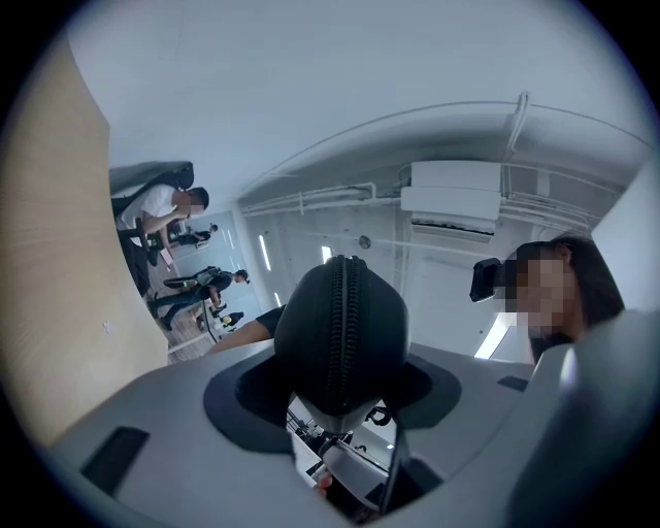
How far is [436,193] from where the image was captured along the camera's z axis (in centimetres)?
127.4

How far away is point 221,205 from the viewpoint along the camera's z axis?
3965mm

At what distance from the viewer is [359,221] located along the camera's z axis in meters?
2.822

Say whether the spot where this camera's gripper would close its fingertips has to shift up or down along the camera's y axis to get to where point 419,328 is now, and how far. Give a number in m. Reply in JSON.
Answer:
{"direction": "down", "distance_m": 1.131}

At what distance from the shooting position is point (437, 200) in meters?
1.294

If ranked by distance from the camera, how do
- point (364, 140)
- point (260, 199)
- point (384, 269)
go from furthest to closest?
point (260, 199) → point (384, 269) → point (364, 140)

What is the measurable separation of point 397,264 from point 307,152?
2.102m

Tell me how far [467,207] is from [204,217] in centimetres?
567.3

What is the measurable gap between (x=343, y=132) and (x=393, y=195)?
890mm

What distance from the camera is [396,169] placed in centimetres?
181.2

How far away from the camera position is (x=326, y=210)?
334.3 centimetres

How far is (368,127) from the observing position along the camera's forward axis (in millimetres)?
943

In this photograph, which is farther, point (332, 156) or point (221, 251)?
point (221, 251)

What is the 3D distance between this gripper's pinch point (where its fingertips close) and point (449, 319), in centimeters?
276.1

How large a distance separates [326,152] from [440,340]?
320.7cm

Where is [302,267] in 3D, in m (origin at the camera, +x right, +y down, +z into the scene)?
(-0.856, 0.207, 4.425)

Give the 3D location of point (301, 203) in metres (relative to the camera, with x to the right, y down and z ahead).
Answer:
(-0.511, -0.947, 2.475)

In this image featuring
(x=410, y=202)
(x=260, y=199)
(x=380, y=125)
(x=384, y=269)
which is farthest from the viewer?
(x=260, y=199)

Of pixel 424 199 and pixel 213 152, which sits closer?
pixel 213 152

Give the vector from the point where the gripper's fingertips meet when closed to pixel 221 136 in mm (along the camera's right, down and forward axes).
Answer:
(-751, -883, 630)

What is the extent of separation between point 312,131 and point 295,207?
5.719 feet

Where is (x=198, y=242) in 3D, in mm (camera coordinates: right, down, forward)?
(-3794, -499, 3599)

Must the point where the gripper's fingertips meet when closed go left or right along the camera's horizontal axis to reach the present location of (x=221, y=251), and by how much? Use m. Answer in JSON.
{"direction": "left", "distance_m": 3.457}

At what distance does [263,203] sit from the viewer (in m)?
3.327

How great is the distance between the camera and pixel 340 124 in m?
0.887

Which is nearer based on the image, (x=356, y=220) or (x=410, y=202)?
(x=410, y=202)

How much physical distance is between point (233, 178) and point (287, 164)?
0.909m
